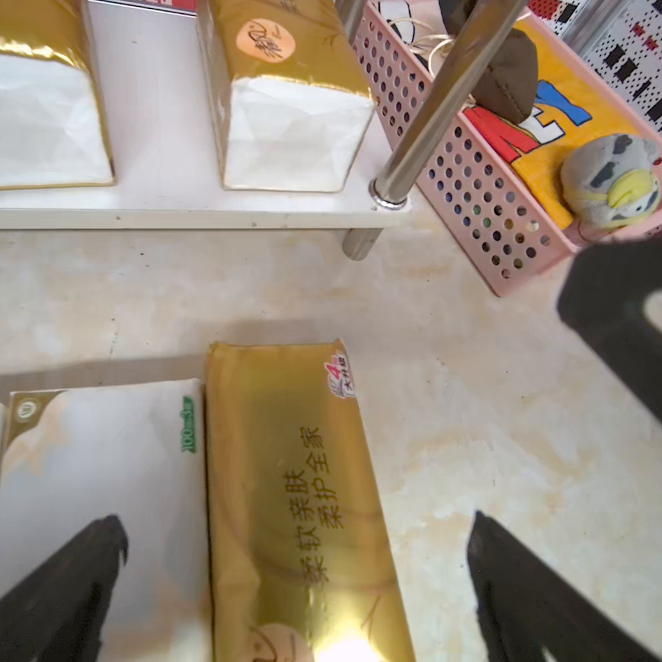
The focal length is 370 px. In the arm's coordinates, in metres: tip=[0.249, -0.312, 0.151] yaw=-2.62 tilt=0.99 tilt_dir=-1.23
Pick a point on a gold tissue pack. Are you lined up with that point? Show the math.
Gold tissue pack: pixel (304, 582)
Spot straight below the gripper: (246, 539)
Error right in the picture ~ 0.023 m
Error up in the picture ~ -0.014 m
Picture right, in the arm's axes = (cos(yaw), sin(yaw)) = (cos(-2.62), sin(-2.62)) = (-0.867, -0.498)
Picture up, in the arm's axes = (-sin(yaw), cos(yaw)) = (0.498, -0.867)
Move = error right * picture right + error up * picture up = 0.023 * (-0.867, -0.498) + (-0.014) * (0.498, -0.867) = (-0.027, 0.001) m
Goal = tip + move = (0.249, -0.312) + (-0.027, 0.001) = (0.222, -0.311) m
Length of the move = sqrt((-0.027)**2 + 0.001**2) = 0.027 m
Lined up (within 0.02 m)? 0.027 >= 0.02, so no
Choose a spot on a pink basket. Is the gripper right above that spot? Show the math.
Pink basket: pixel (503, 228)
Spot straight below the gripper: (246, 539)
Error right in the picture ~ 0.219 m
Error up in the picture ~ 0.226 m
Picture right, in the arm's axes = (cos(yaw), sin(yaw)) = (cos(-2.62), sin(-2.62)) = (-0.867, -0.498)
Picture up, in the arm's axes = (-sin(yaw), cos(yaw)) = (0.498, -0.867)
Move = error right * picture right + error up * picture up = 0.219 * (-0.867, -0.498) + 0.226 * (0.498, -0.867) = (-0.077, -0.305) m
Goal = tip + move = (0.249, -0.312) + (-0.077, -0.305) = (0.172, -0.617) m
Length of the move = sqrt((-0.077)**2 + (-0.305)**2) = 0.315 m
Lined up (within 0.02 m)? 0.315 >= 0.02, so no
